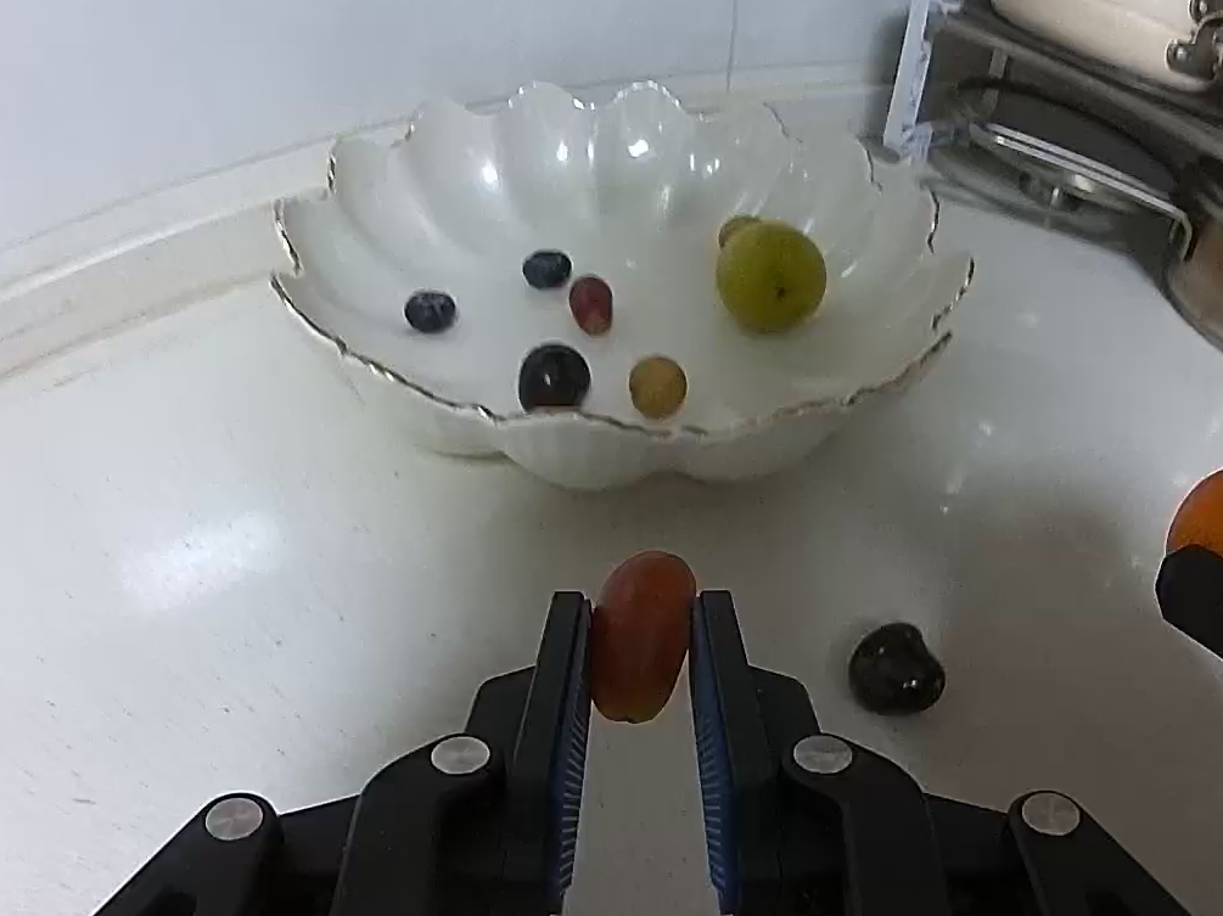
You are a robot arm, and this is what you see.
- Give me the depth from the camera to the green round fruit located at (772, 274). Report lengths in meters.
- 0.307 m.
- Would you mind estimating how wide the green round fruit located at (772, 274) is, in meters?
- 0.048 m.
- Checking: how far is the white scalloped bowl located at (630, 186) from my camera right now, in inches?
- 15.6 in.
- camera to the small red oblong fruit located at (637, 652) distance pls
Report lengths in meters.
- 0.111 m.
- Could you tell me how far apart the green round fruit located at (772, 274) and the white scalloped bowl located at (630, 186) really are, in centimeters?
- 12.7 cm.
